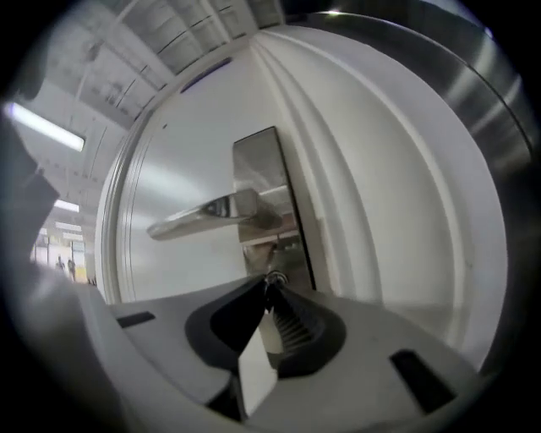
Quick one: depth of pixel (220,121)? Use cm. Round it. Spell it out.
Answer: Twenty-two centimetres
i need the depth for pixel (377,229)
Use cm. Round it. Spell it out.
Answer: Eight centimetres
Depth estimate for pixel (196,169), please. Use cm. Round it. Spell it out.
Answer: Twenty-one centimetres
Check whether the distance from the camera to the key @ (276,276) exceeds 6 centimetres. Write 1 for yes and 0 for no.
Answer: 1
